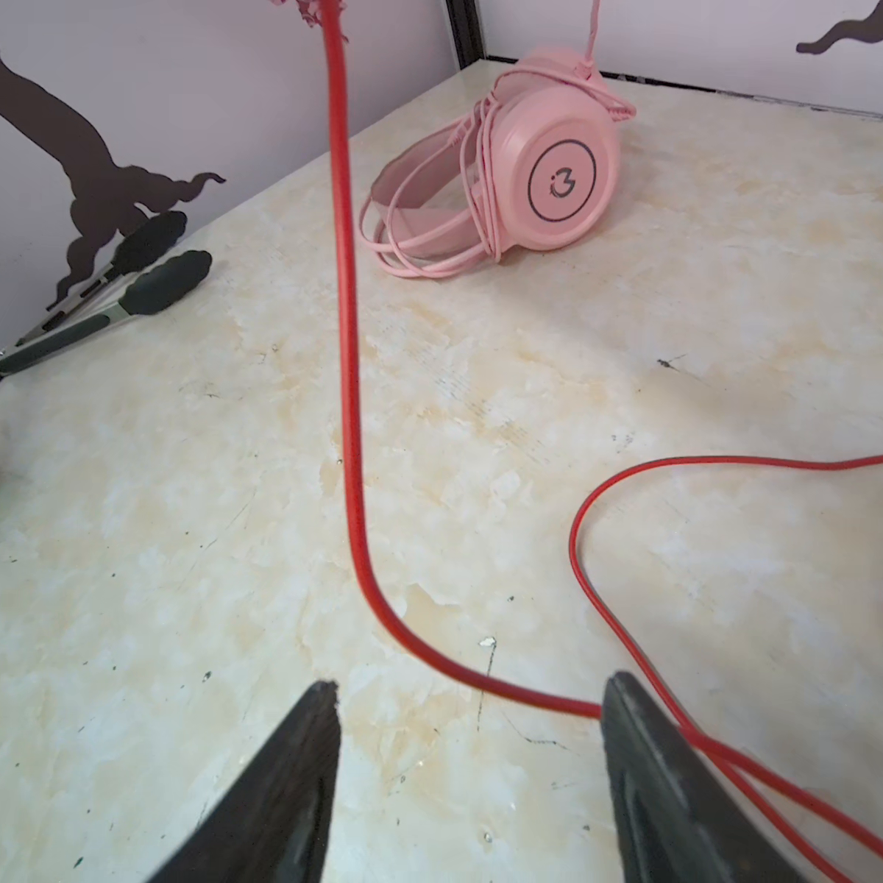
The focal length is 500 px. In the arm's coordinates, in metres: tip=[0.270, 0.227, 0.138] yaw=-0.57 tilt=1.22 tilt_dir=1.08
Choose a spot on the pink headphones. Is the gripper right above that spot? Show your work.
Pink headphones: pixel (547, 175)
Where the gripper would land: (538, 799)
Error right in the image ≈ 0.049 m
Error up in the image ≈ 0.318 m
Image right, in the arm's axes = (cos(yaw), sin(yaw)) = (cos(-0.57), sin(-0.57)) = (0.842, -0.540)
Image up, in the arm's axes = (-sin(yaw), cos(yaw)) = (0.540, 0.842)
Move = error right × image right + error up × image up = 0.049 × (0.842, -0.540) + 0.318 × (0.540, 0.842) = (0.213, 0.241) m
Target = tip + move = (0.270, 0.227) + (0.213, 0.241) = (0.483, 0.468) m
Distance to move = √(0.213² + 0.241²) = 0.322 m
Lined up (within 0.02 m)? 0.322 ≥ 0.02, so no
